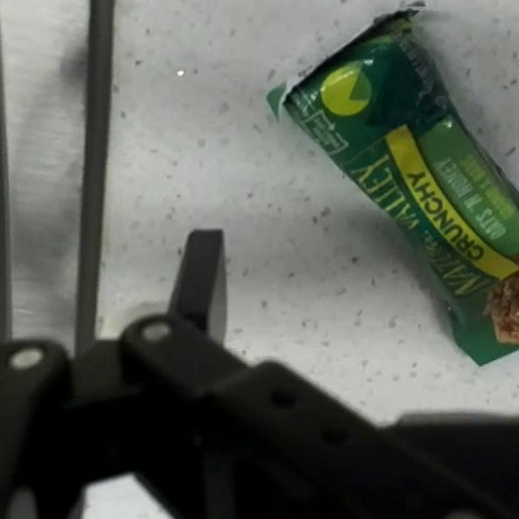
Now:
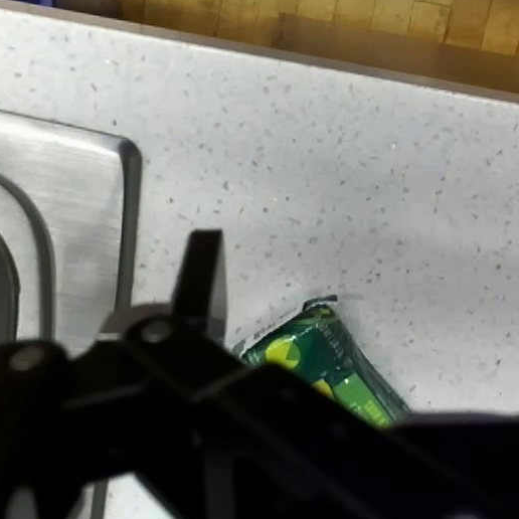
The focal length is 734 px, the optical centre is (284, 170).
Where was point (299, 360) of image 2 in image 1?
[369, 99]
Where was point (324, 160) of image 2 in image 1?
out of view
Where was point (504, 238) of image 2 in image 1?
out of view
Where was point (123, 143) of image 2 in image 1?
out of view
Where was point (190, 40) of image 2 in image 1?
out of view
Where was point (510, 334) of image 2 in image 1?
out of view
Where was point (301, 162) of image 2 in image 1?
out of view
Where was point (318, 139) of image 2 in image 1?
out of view
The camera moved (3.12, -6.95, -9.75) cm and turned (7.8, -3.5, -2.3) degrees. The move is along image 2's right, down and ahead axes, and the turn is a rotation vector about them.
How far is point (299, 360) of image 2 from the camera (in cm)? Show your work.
Match in image 1: (369, 99)
Lens distortion: small
Without the rotation = (369, 99) rotated by (-7.8, 3.5, 2.3) degrees = (415, 203)
Parallax in y = 203 - 360 = -157 px
Pixels from centre = 203 - 170 = 33 px
Depth = (focal length * move down - pixels from centre * move ahead) / parallax = (734 * (-6.95) - 33 * (-9.75)) / (-157) = (-5101.3 - (-321.75)) / (-157) = -4779.55 / (-157) = 30.4 cm
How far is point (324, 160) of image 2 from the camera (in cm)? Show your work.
Match in image 1: out of view, so can't triangulate
Estimated depth ~ 30.6 cm
